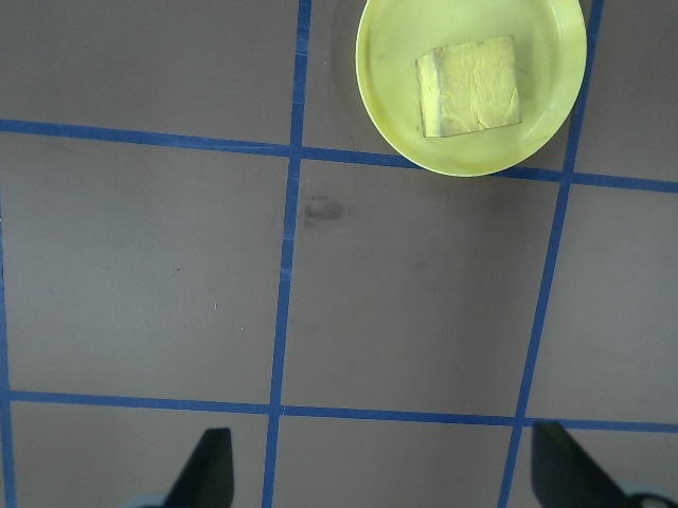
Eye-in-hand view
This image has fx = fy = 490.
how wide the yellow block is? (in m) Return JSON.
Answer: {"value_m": 0.074}
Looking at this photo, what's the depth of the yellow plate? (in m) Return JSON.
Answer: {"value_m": 0.394}
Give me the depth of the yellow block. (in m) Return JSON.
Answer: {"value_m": 0.346}
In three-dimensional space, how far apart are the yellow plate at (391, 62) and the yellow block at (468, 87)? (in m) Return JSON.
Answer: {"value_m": 0.078}
